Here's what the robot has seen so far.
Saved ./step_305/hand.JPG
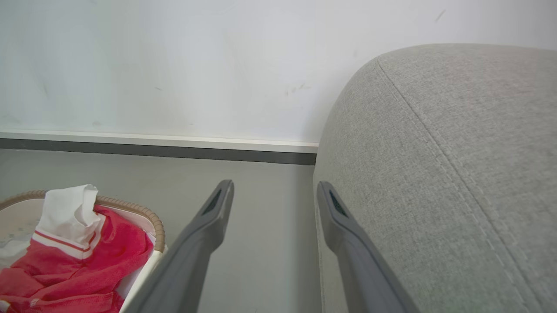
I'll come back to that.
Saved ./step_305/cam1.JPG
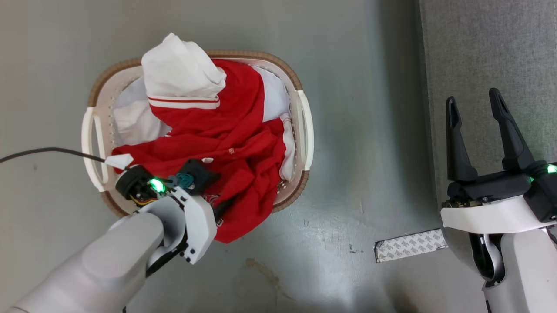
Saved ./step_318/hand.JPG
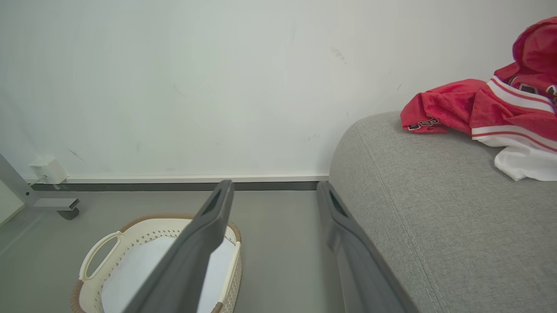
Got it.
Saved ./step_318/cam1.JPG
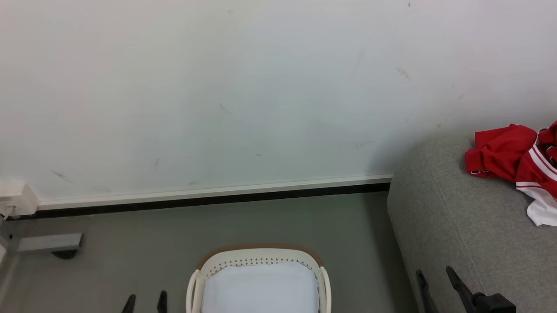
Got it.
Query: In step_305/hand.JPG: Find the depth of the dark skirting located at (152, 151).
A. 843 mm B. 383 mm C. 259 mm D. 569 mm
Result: D
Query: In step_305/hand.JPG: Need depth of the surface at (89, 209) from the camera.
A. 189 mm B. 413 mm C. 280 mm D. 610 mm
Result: C
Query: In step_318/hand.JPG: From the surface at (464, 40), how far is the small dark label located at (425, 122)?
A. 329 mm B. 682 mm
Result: A
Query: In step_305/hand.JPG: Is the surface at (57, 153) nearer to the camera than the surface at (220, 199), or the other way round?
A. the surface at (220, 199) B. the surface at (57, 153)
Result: A
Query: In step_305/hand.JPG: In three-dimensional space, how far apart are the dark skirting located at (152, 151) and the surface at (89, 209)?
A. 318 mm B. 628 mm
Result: A
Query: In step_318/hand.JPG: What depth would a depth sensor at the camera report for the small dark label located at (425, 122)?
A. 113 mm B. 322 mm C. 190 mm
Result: B
